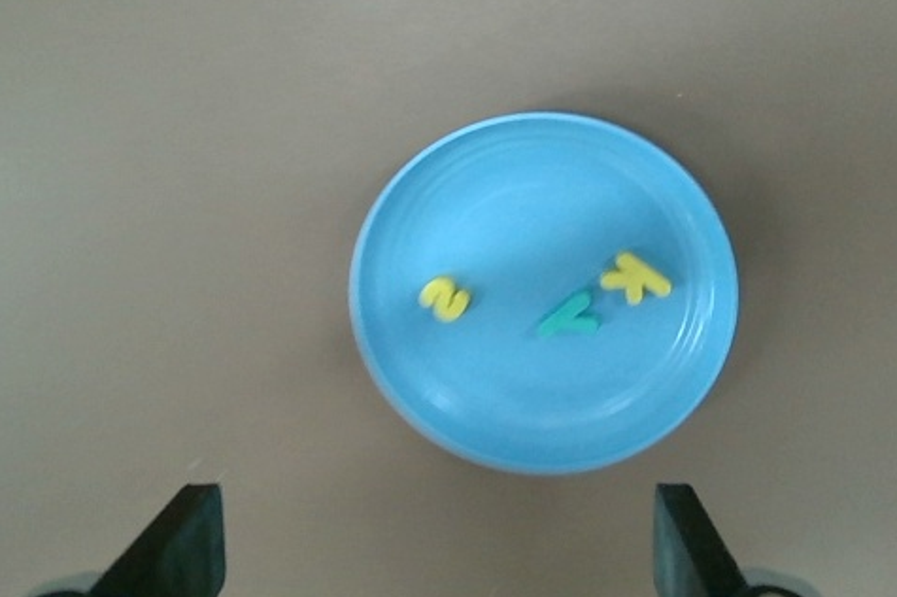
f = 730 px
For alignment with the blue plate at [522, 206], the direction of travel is right.
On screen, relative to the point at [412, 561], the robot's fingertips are higher.
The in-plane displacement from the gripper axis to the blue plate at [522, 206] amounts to 28 millimetres right and 52 millimetres up.
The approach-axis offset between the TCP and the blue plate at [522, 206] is 223 millimetres.
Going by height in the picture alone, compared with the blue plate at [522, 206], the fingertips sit lower.
